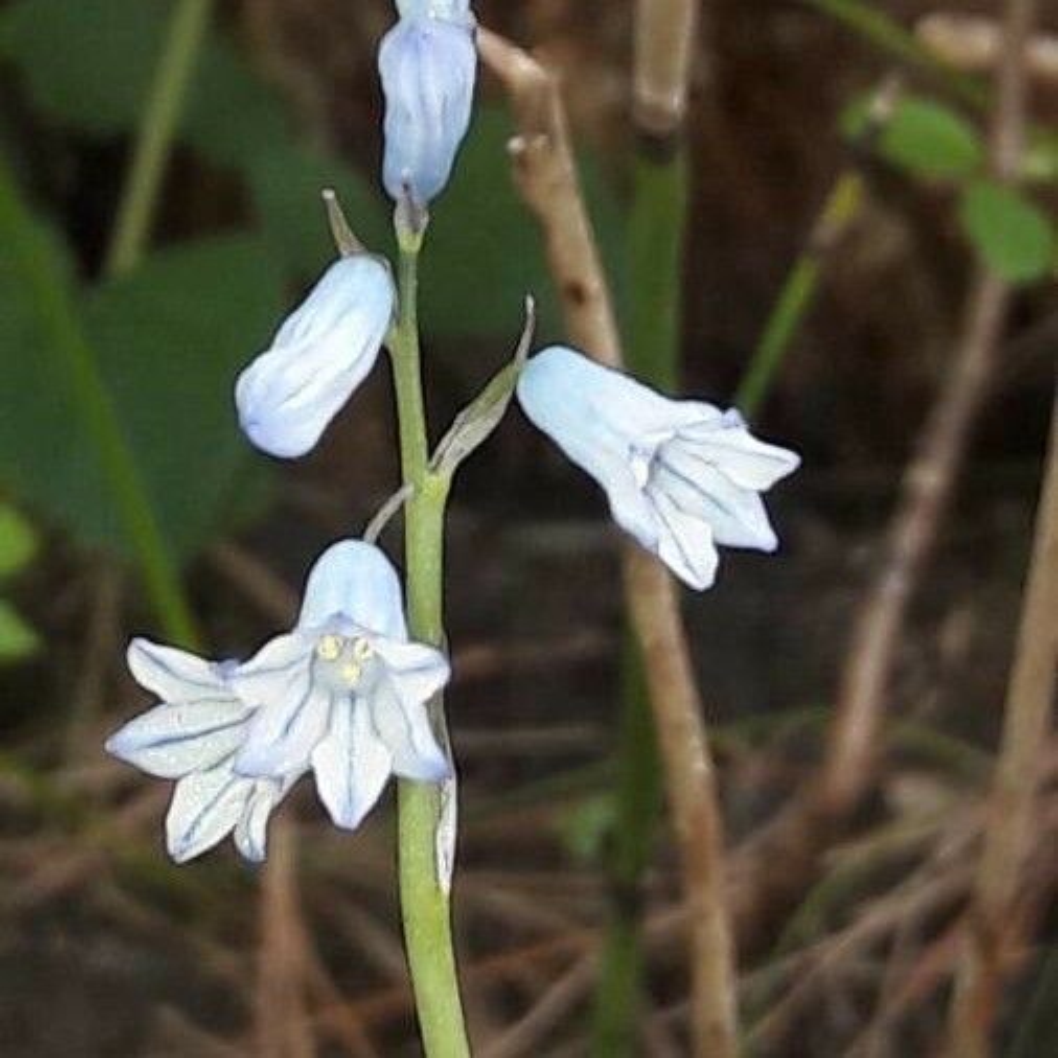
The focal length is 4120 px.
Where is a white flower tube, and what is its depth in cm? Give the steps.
Position in the image: (346, 688)
Edge pixels: (335, 822), (356, 540)
Apparent size = √((356 - 335)² + (822 - 540)²) = 283 px
Actual size ≈ 1.5 cm
Distance = focal length × actual size / apparent size = 4120 × 1.5 / 283 = 21.8 cm
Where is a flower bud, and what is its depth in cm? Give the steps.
Position in the image: (316, 358)
Edge pixels: (258, 446), (381, 262)
Apparent size = √((381 - 258)² + (446 - 262)²) = 221 px
Actual size ≈ 1.2 cm
Distance = focal length × actual size / apparent size = 4120 × 1.2 / 221 = 22.4 cm
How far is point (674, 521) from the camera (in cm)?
22.7
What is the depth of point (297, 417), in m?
0.214
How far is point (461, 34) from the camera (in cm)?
21.8
